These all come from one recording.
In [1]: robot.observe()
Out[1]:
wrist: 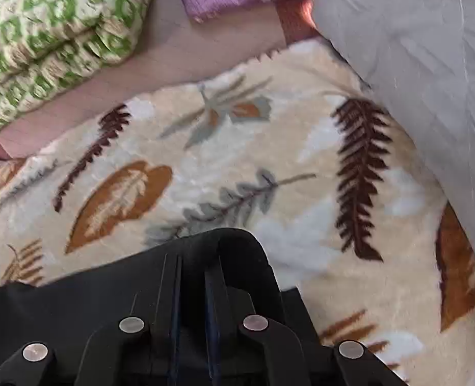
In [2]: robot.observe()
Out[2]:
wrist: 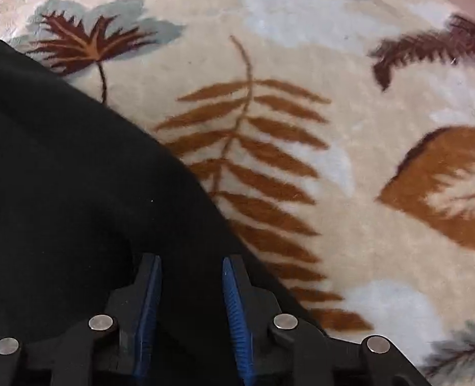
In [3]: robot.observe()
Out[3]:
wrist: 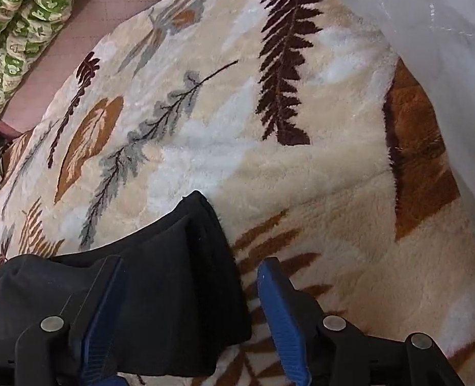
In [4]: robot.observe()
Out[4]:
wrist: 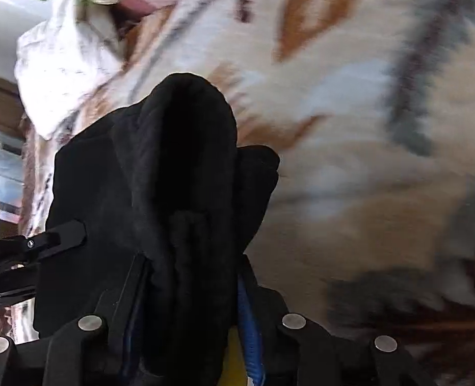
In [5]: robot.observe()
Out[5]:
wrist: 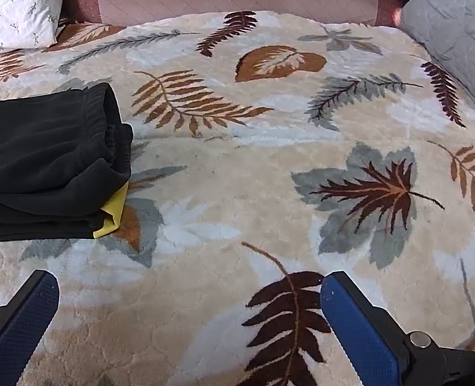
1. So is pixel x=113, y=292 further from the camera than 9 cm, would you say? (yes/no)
yes
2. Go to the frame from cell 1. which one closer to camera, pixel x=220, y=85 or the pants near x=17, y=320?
the pants near x=17, y=320
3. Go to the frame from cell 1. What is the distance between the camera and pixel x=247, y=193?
approx. 32.3 cm
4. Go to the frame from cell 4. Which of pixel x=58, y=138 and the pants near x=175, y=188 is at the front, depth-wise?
the pants near x=175, y=188
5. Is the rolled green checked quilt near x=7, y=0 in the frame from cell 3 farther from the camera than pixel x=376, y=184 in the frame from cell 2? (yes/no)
yes
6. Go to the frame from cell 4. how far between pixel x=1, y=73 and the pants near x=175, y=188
approx. 143.9 cm
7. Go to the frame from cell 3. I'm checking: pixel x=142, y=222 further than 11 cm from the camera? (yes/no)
yes
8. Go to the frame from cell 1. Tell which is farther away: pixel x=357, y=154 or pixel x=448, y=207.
pixel x=357, y=154
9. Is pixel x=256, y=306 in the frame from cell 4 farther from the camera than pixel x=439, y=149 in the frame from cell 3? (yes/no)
no
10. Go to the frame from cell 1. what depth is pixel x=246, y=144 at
approx. 37.0 cm
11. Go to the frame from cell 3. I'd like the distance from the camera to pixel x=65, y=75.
approx. 52.0 cm
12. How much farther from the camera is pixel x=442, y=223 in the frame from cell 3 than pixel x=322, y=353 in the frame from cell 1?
5.8 cm
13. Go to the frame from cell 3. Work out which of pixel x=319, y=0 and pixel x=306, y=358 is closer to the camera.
pixel x=306, y=358
